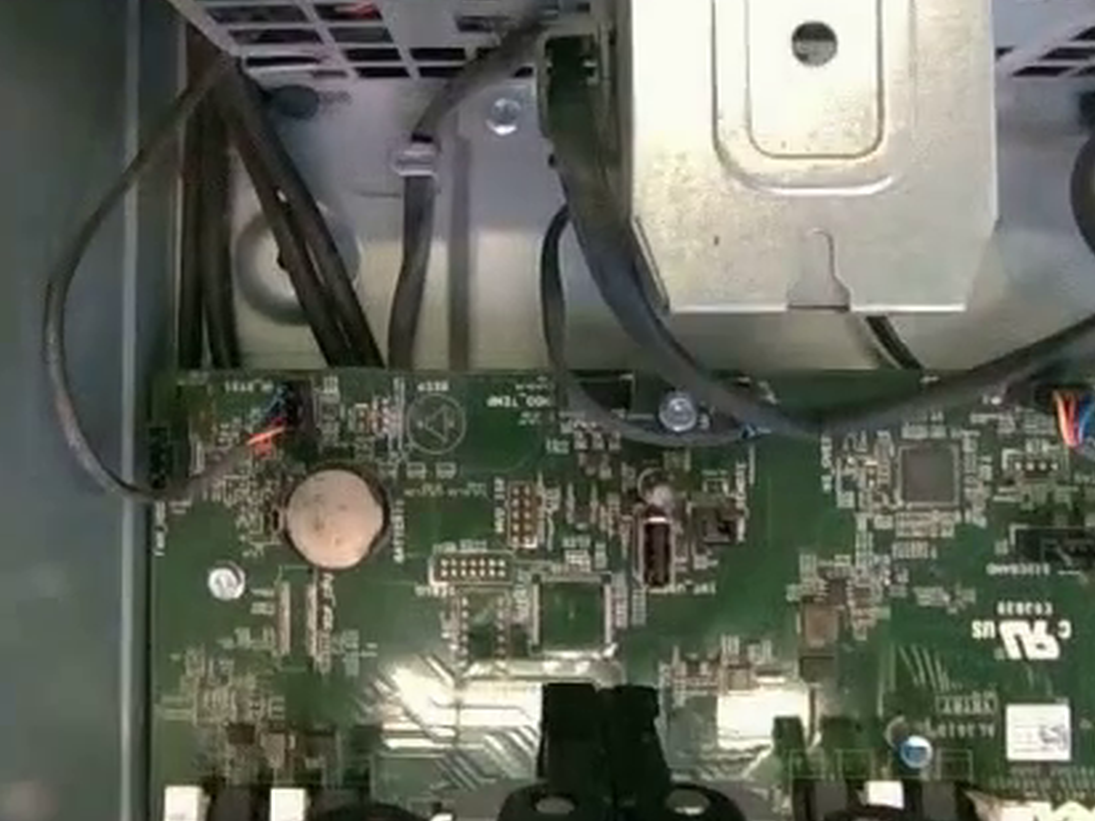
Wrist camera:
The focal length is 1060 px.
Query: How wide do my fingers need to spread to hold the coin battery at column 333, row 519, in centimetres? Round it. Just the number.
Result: 2
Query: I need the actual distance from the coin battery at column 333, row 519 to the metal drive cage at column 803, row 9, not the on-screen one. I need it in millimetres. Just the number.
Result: 134
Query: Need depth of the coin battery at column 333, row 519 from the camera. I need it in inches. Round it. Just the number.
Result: 8
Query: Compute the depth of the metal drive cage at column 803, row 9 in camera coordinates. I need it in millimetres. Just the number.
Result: 139
